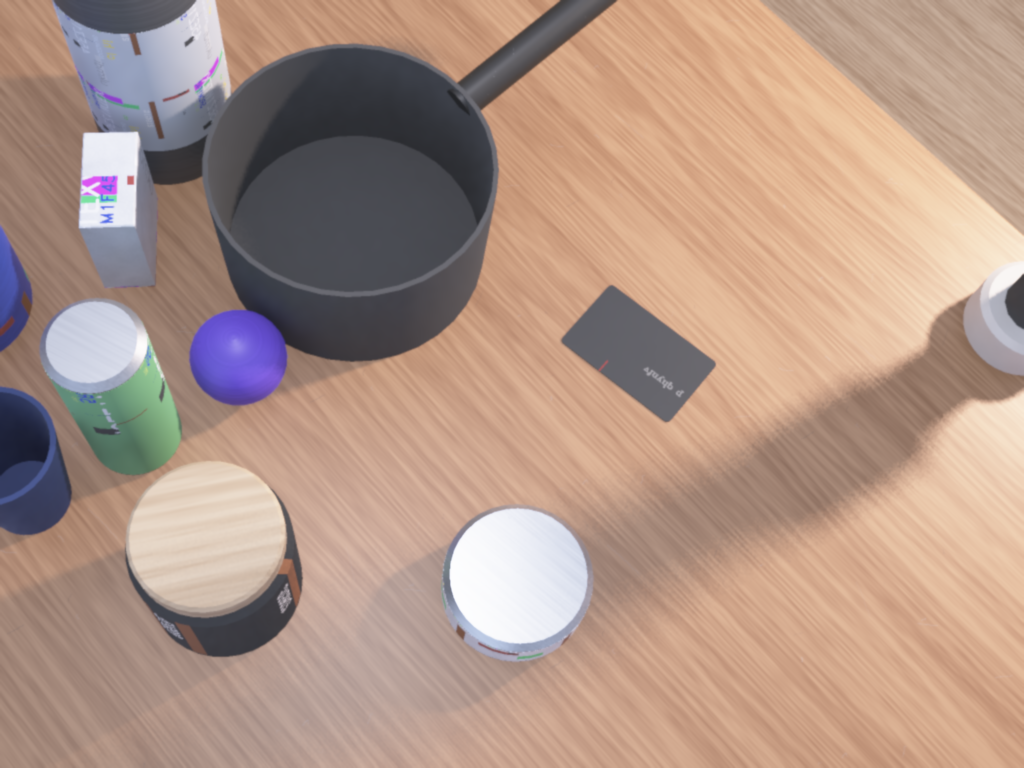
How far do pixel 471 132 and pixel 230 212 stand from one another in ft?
0.532

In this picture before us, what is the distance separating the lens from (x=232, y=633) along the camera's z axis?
694mm

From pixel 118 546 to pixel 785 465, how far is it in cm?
40.1

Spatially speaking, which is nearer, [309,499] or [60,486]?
[60,486]

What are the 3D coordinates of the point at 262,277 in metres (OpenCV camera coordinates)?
(-0.140, -0.060, 0.746)

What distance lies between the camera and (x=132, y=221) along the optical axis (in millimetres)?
763

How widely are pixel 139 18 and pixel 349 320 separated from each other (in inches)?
7.79

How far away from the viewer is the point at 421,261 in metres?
0.851

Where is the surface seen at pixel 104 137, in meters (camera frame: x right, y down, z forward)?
(-0.239, -0.145, 0.782)

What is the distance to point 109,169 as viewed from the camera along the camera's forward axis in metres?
0.774

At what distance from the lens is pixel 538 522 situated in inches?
29.83

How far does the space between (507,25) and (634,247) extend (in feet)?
0.628

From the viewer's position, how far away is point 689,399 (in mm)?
834

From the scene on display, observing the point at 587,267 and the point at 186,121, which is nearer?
the point at 186,121

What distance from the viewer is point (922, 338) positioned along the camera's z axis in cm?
86.5

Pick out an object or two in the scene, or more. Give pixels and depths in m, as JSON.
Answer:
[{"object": "card", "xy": [639, 353], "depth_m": 0.842}, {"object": "pot", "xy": [364, 188], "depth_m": 0.868}]

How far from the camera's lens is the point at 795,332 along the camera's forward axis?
859 millimetres

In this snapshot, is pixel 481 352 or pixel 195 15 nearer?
pixel 195 15
